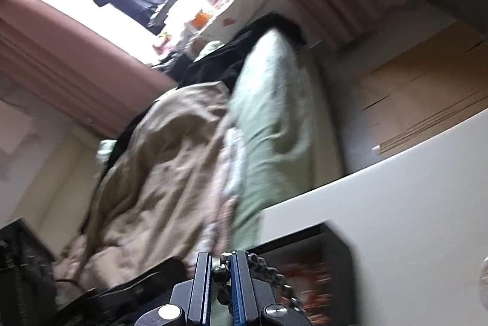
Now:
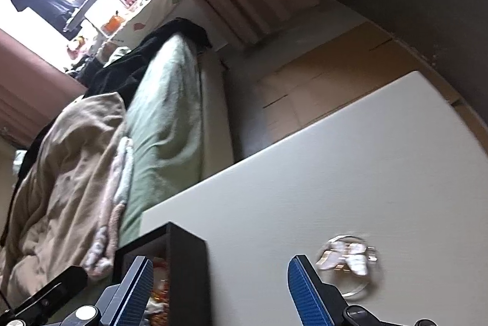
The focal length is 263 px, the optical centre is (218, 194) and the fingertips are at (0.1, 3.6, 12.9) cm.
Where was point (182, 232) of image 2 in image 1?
[338, 232]
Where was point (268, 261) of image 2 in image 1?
[426, 271]
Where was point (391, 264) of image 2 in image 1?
out of view
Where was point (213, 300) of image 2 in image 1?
[362, 310]
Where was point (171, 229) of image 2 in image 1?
[326, 229]
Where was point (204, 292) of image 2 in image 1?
[354, 304]
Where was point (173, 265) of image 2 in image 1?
[334, 271]
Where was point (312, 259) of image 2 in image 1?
[477, 271]
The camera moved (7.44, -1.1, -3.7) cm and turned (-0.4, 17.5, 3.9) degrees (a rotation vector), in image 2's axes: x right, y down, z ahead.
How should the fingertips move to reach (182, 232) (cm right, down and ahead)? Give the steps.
Same point in image 1: (338, 232)
Lens distortion: too large to triangulate
Depth ≈ 26.8 cm
Right of the camera = (x - centre x) * depth / focal length = (182 - 218) * 26.8 / 263 = -3.7 cm
Down from the camera = (y - centre y) * depth / focal length = (232 - 194) * 26.8 / 263 = 3.9 cm
From the fingertips = (right, down, depth) - fingertips = (-3.7, 3.9, 26.8) - (0.1, 3.6, 12.9) = (-3.8, 0.3, 13.9) cm
Between the fingers? no
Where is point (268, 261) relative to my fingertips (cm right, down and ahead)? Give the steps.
Same point in image 1: (426, 271)
Lens distortion: too large to triangulate
Depth ≈ 23.5 cm
Right of the camera ≈ 4.6 cm
Down from the camera ≈ 6.2 cm
From the fingertips = (right, down, depth) - fingertips = (4.6, 6.2, 23.5) - (0.1, 3.6, 12.9) = (4.5, 2.6, 10.6) cm
Between the fingers? no
